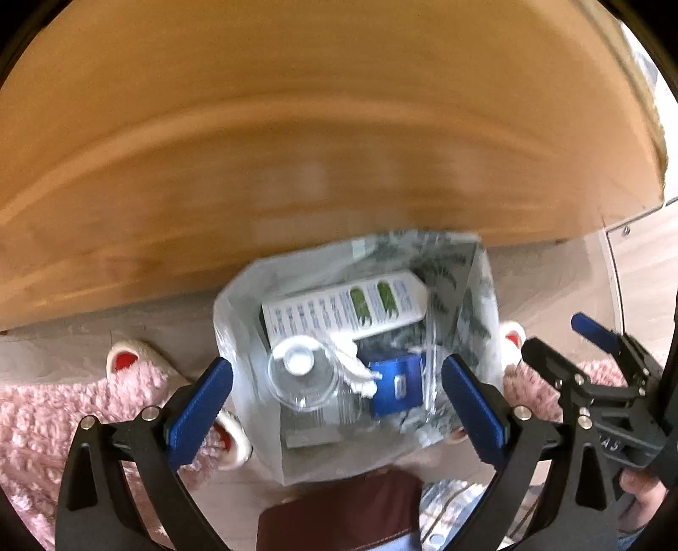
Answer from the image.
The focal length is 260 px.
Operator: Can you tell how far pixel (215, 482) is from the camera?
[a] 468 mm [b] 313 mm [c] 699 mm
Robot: b
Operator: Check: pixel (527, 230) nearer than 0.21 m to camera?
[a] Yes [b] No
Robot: b
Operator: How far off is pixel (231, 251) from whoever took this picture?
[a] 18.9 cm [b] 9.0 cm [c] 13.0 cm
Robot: a
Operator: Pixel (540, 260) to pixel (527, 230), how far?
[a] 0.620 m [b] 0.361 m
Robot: b
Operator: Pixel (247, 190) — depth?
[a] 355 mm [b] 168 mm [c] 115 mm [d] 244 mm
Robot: c
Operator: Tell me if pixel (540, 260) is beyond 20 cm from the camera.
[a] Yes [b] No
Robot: a
